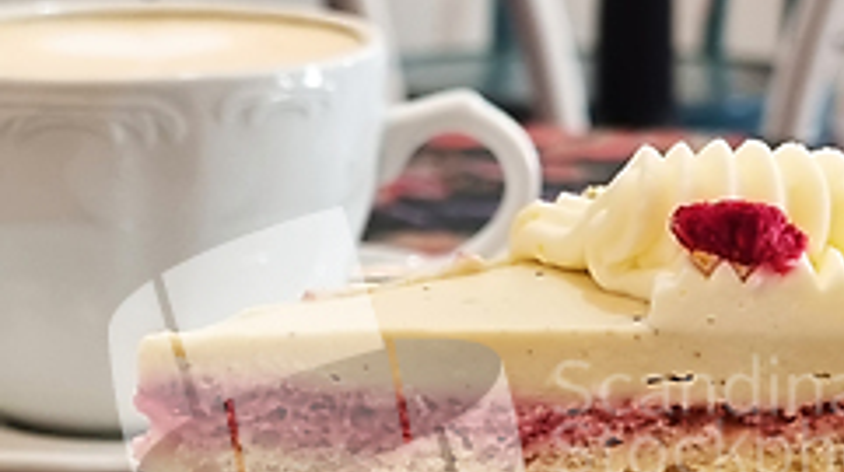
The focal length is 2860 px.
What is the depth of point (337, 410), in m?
0.417
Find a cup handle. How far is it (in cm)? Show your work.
Location: (478, 127)
Opposite edges: (393, 106), (530, 201)
Apparent size = sqrt((530 - 393)^2 + (201 - 106)^2) = 167 px
Actual size ≈ 3.2 cm
Depth = focal length * actual size / apparent size = 2860 * 3.2 / 167 = 54.8 cm
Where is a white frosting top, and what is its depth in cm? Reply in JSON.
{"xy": [723, 295], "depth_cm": 41.1}
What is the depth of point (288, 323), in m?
0.419
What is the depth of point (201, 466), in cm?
41.8
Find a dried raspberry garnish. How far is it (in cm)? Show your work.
Location: (740, 236)
Opposite edges: (670, 222), (803, 246)
Apparent size = sqrt((803 - 670)^2 + (246 - 222)^2) = 135 px
Actual size ≈ 2.0 cm
Depth = focal length * actual size / apparent size = 2860 * 2.0 / 135 = 42.4 cm
